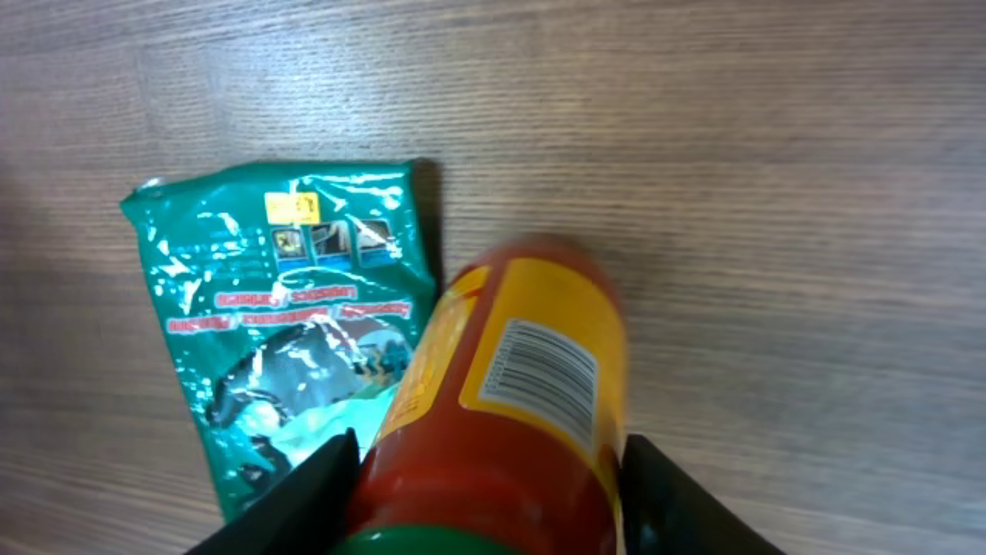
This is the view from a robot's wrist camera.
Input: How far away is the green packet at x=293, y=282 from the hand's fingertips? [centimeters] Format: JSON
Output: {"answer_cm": 14.1}
